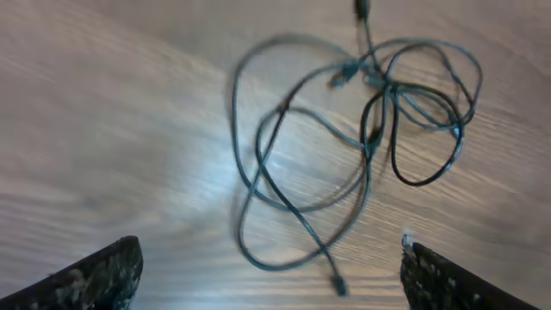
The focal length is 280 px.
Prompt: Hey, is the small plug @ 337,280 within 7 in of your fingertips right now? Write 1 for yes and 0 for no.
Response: 0

